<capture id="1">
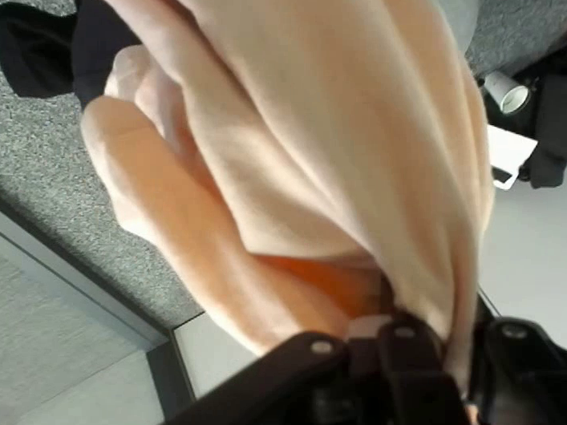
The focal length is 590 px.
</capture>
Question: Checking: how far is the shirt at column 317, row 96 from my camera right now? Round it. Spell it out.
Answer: fourteen centimetres

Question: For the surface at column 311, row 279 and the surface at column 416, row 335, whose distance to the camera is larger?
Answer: the surface at column 311, row 279

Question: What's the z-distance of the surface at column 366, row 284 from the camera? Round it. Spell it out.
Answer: fifteen centimetres

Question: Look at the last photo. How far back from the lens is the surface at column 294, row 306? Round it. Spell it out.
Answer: fifteen centimetres

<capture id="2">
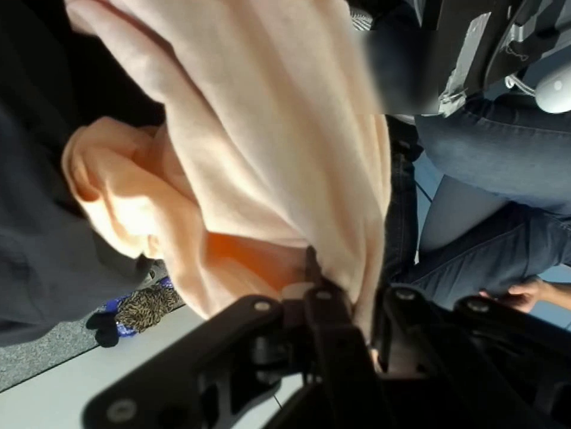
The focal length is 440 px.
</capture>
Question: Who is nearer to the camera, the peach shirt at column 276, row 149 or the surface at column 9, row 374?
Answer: the peach shirt at column 276, row 149

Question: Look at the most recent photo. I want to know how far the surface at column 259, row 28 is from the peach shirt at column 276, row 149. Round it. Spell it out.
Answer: four centimetres

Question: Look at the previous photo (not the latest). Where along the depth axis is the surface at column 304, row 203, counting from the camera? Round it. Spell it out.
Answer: fifteen centimetres

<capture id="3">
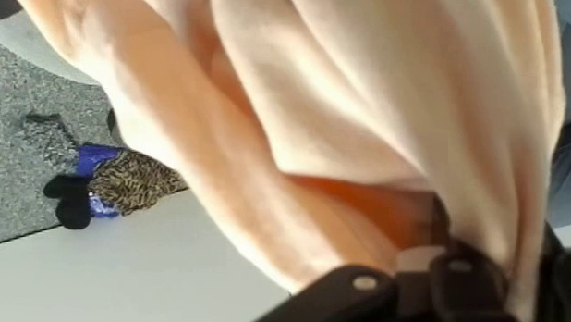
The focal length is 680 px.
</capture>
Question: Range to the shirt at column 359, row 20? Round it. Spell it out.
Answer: thirteen centimetres

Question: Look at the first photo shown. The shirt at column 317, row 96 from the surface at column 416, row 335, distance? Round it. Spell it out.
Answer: six centimetres

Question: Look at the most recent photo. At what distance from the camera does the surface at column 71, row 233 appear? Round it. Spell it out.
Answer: one hundred seventy-four centimetres

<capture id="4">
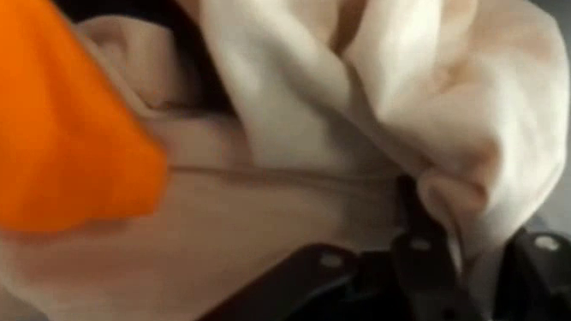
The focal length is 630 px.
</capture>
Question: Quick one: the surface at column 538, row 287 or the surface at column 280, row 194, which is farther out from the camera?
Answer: the surface at column 280, row 194

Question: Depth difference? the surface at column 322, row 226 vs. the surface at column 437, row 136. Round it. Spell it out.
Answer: three centimetres

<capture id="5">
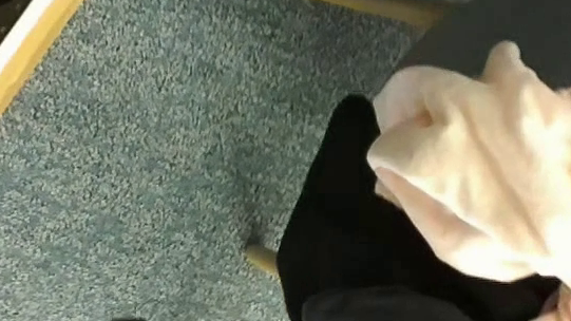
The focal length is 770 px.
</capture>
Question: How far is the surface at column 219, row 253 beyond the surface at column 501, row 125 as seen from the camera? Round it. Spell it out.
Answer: seventy-six centimetres

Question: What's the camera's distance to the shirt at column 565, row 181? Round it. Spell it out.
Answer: thirty-nine centimetres

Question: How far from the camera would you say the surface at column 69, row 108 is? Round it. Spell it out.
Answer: one hundred six centimetres

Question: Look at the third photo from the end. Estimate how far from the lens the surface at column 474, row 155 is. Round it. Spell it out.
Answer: thirteen centimetres

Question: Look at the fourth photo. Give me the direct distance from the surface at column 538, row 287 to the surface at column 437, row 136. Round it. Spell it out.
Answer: four centimetres

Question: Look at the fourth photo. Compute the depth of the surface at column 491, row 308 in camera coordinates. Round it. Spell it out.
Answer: fourteen centimetres

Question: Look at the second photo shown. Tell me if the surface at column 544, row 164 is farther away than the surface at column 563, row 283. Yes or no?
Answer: no

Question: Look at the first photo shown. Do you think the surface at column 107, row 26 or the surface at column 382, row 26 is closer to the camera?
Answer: the surface at column 382, row 26

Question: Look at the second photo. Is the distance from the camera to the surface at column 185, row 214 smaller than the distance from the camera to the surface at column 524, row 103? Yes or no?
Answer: yes

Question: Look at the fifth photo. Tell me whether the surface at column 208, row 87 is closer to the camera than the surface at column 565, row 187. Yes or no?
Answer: no

